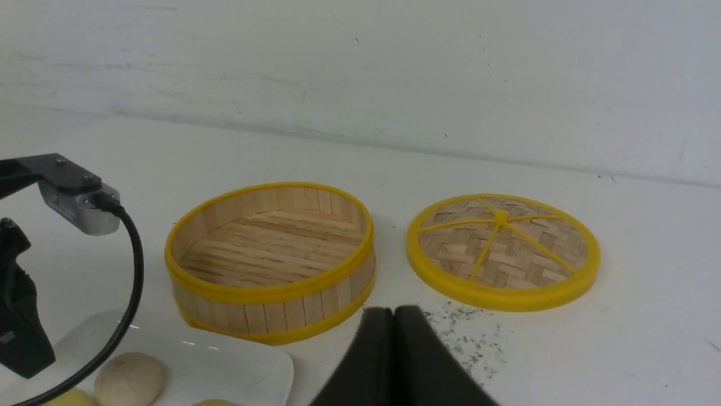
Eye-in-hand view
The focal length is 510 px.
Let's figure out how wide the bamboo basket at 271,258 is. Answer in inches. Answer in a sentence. Side to side, the width of the bamboo basket at 271,258 is about 8.0 in.
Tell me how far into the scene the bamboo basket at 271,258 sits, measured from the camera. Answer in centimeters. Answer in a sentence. The range from the camera to the bamboo basket at 271,258 is 55.5 cm.
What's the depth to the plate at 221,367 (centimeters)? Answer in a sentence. Looking through the camera, the plate at 221,367 is about 46.0 cm away.
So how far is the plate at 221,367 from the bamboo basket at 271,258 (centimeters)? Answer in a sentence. The vector from the plate at 221,367 to the bamboo basket at 271,258 has a length of 13.3 cm.
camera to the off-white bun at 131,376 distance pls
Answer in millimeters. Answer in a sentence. The off-white bun at 131,376 has a depth from the camera of 411 mm.
